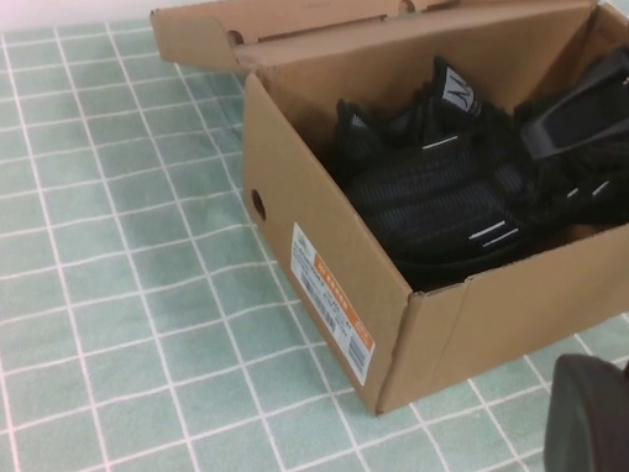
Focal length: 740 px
Query: Is the orange label at column 329, row 304 or is the spot at column 12, row 143 the farther one from the camera?
Result: spot at column 12, row 143
Query: How far apart are the shoe at column 434, row 187 and the box at column 324, row 230 in real space, point to point in cm? Just the number.
Result: 10.1
Query: Check which of the shoe at column 434, row 187 and the spot at column 292, row 27 is farther from the camera.
Result: spot at column 292, row 27
Query: depth of the box at column 324, row 230
Give it in cm. Just the number.
Result: 44.9
Query: Which is farther away in this picture, the spot at column 375, row 109 or the spot at column 491, row 242?
Result: spot at column 375, row 109
